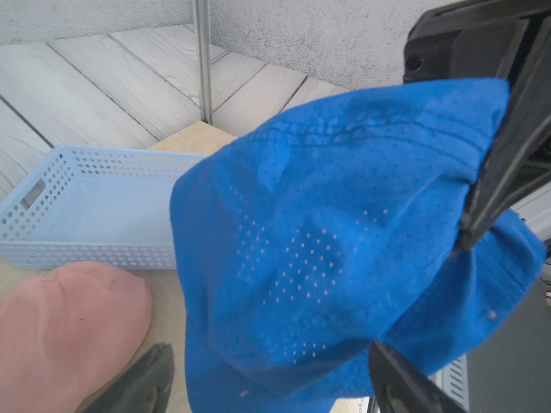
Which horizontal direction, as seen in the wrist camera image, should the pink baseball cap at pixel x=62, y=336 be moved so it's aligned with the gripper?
right

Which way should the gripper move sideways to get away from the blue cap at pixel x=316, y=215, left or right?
left

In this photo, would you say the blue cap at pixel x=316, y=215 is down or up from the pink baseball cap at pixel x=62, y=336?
up

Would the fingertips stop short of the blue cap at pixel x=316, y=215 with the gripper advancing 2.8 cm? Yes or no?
no

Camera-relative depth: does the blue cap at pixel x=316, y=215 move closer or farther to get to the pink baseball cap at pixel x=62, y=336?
farther

